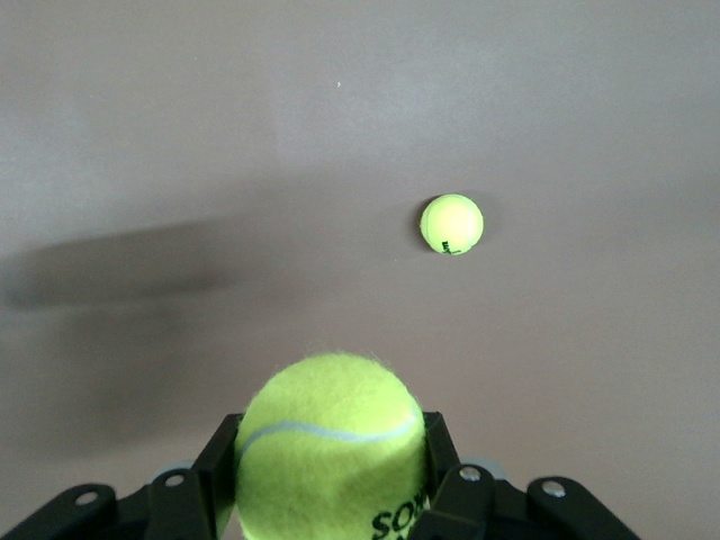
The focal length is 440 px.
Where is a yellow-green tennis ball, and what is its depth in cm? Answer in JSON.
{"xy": [451, 224], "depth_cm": 46.3}
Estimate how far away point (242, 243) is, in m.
0.51
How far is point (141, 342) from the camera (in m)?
0.53
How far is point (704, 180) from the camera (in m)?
0.52
